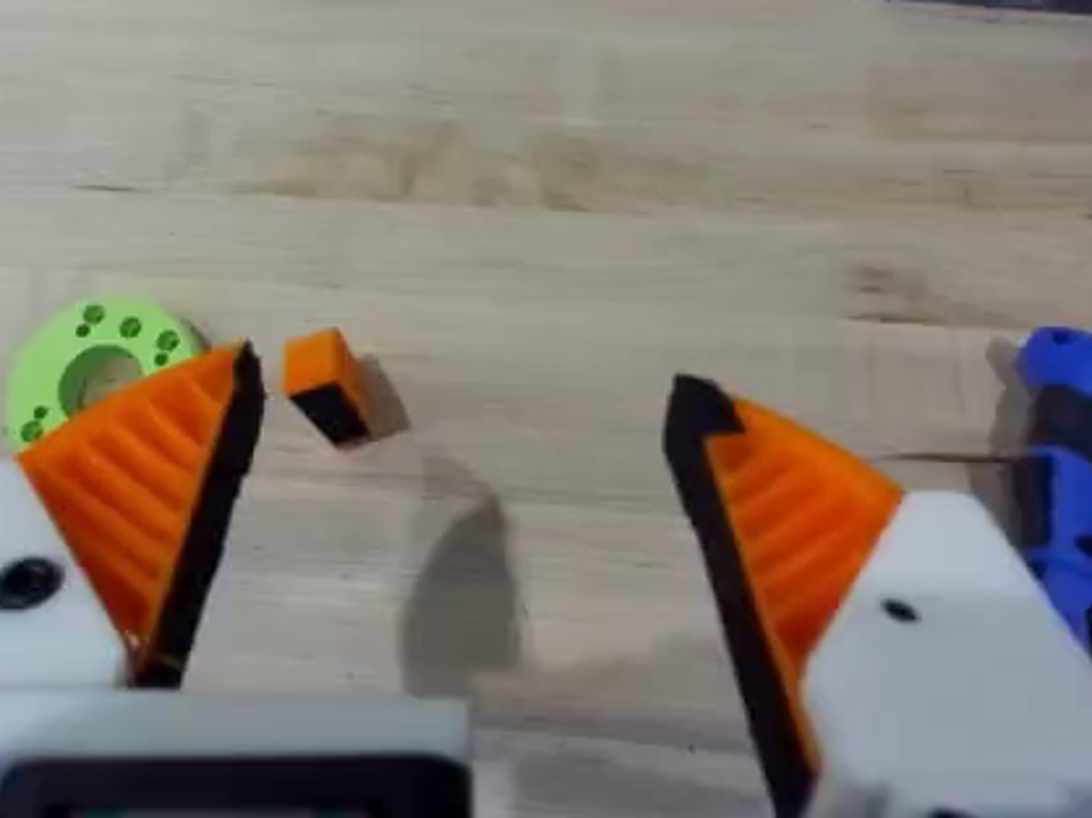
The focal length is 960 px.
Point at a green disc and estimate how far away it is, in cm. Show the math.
Location: (108, 335)
Opposite edges: (9, 397), (166, 314)
Size in pixels = sqrt((166 - 9)**2 + (397 - 314)**2) = 178 px
Real size ~ 7.7 cm
Distance from the camera = focal length * real size / size in pixels = 960 * 7.7 / 178 = 41.5 cm
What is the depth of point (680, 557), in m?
0.389
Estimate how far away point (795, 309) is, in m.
0.420
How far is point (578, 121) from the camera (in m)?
0.462
